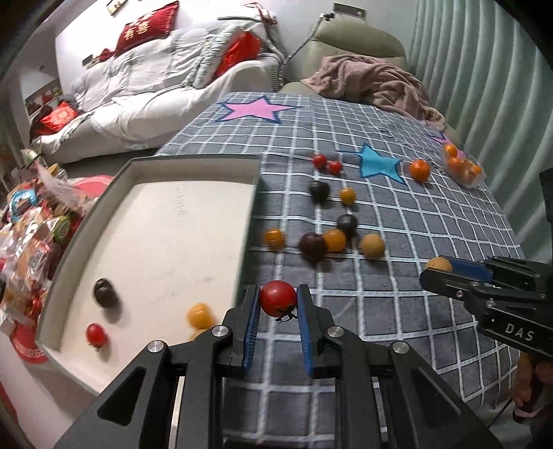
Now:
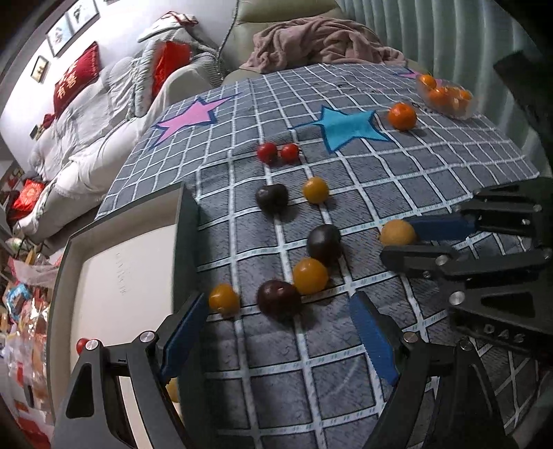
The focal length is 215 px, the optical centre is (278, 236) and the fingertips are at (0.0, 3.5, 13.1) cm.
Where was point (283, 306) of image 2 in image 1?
[315, 252]
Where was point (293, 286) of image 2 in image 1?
[324, 242]
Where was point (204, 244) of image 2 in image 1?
[260, 203]
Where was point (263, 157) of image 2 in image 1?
[316, 163]
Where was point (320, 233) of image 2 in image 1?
[347, 218]
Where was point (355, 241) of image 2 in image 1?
[364, 233]
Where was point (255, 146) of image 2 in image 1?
[310, 154]
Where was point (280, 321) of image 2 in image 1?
[309, 261]
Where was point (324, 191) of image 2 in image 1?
[353, 198]
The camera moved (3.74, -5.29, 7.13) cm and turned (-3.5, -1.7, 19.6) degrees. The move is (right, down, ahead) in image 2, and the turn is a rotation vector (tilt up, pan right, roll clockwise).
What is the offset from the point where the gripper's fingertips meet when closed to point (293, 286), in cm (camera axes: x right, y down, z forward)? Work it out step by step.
Match in image 1: (324, 242)
Lens distortion: small
Without the rotation = (324, 242) rotated by (3.5, 1.7, -19.6) degrees = (328, 212)
Disparity in y = 212 - 286 = -74 px
Pixels from centre = 212 - 236 = -24 px
Depth = (focal length * move down - pixels from centre * move ahead) / disparity = (215 * (-5.29) - (-24) * 7.13) / (-74) = (-1137.35 - (-171.12)) / (-74) = -966.23 / (-74) = 13.1 cm
Right of the camera = (x - centre x) * depth / focal length = (293 - 278) * 13.1 / 215 = 0.9 cm
Down from the camera = (y - centre y) * depth / focal length = (286 - 236) * 13.1 / 215 = 3.0 cm
Offset = (right, down, depth) - fingertips = (0.9, 3.0, 13.1) - (0.0, 3.5, 13.1) = (0.9, -0.5, 0.0) cm
Would the fingertips close on that exact spot? yes
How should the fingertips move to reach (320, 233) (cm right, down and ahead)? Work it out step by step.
Match in image 1: (347, 218)
Lens distortion: small
Without the rotation = (347, 218) rotated by (3.5, 1.7, -19.6) degrees = (342, 181)
Disparity in y = 181 - 233 = -52 px
Pixels from centre = 181 - 236 = -55 px
Depth = (focal length * move down - pixels from centre * move ahead) / disparity = (215 * (-5.29) - (-55) * 7.13) / (-52) = (-1137.35 - (-392.15)) / (-52) = -745.2 / (-52) = 14.3 cm
Right of the camera = (x - centre x) * depth / focal length = (320 - 278) * 14.3 / 215 = 2.8 cm
Down from the camera = (y - centre y) * depth / focal length = (233 - 236) * 14.3 / 215 = -0.2 cm
Offset = (right, down, depth) - fingertips = (2.8, -0.2, 14.3) - (0.0, 3.5, 13.1) = (2.8, -3.7, 1.2) cm
Would the fingertips close on that exact spot? no
